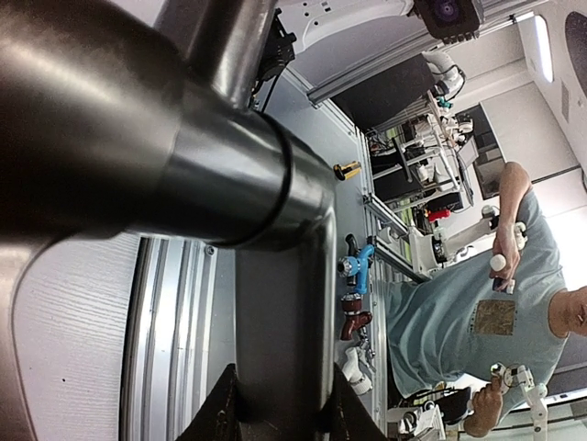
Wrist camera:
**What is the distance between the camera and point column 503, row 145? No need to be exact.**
~148 in

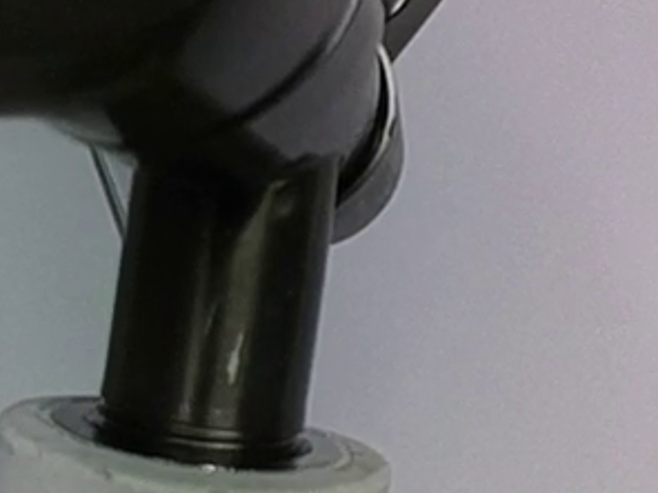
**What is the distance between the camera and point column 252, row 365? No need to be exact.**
~3 in

